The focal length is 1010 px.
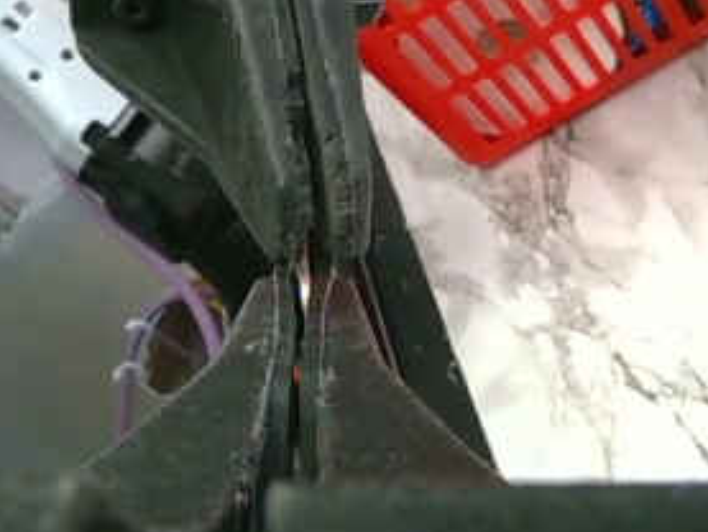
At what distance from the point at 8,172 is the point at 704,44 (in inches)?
22.67

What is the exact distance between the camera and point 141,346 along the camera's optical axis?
0.624 meters

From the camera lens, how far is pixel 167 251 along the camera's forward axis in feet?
1.692

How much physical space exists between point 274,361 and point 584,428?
0.333m

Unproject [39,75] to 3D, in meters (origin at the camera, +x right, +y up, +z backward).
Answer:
(-0.150, 0.091, -0.470)

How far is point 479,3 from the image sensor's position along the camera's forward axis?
1.500ft

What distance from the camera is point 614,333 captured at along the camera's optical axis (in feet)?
1.434

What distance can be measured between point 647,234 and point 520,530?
444 millimetres

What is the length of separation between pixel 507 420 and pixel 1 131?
1.808 feet

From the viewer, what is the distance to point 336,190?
0.126 meters

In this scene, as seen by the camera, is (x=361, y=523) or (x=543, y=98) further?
(x=543, y=98)

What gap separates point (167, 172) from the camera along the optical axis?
0.488m

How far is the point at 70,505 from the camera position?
4.0 centimetres

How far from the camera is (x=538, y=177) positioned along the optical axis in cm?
52.1

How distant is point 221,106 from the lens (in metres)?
0.148

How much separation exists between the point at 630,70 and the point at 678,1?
4.3 cm

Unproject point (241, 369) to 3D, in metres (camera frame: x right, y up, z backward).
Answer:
(-0.012, -0.011, -0.106)

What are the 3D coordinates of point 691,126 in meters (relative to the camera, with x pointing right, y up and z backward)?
(0.163, 0.068, -0.480)

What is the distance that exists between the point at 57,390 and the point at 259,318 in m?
0.567
